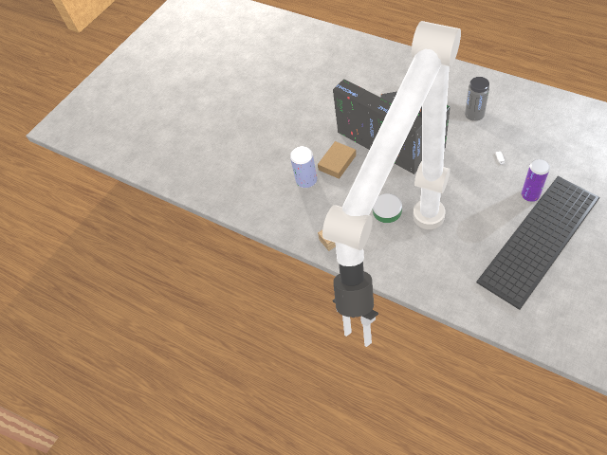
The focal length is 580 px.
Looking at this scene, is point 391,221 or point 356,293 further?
point 391,221

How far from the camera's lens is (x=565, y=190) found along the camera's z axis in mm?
1610

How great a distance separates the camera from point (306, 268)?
2310 millimetres

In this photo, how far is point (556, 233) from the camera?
153.9cm

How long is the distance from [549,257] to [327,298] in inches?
36.86

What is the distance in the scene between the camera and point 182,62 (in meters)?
2.14

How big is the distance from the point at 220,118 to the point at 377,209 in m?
0.66

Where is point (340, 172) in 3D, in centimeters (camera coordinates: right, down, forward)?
(11.3, -16.7, 174.6)

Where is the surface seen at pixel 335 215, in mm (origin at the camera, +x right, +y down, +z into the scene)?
(59, -22, 1067)

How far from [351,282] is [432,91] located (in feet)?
1.36

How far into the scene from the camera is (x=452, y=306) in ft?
4.87

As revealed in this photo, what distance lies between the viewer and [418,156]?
168.6 cm

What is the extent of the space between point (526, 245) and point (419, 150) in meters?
0.41

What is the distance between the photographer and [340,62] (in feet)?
6.69

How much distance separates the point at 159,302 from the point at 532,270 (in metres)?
1.44

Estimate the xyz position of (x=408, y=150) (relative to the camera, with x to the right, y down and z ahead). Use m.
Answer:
(0.303, -0.224, 1.661)

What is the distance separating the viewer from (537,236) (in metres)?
1.54

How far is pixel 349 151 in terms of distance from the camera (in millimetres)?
1774

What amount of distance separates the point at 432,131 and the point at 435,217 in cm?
38.9
